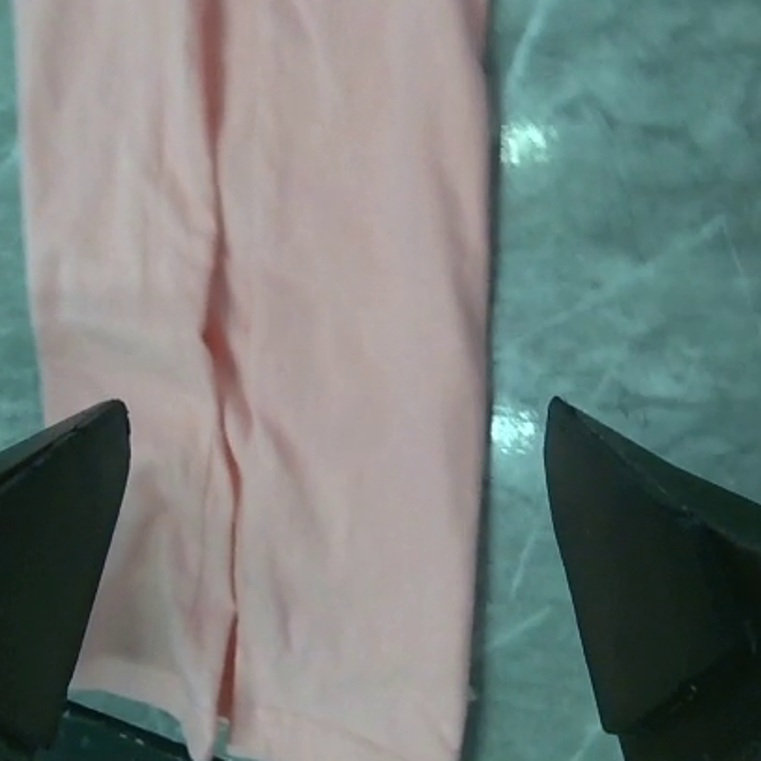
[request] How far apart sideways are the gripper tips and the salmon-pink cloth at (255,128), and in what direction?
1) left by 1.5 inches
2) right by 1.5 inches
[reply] 1
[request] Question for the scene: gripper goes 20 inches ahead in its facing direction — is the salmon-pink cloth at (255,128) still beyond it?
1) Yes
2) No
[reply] 2
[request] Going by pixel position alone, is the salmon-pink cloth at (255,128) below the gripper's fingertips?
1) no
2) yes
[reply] 1
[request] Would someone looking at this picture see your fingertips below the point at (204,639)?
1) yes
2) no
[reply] 2
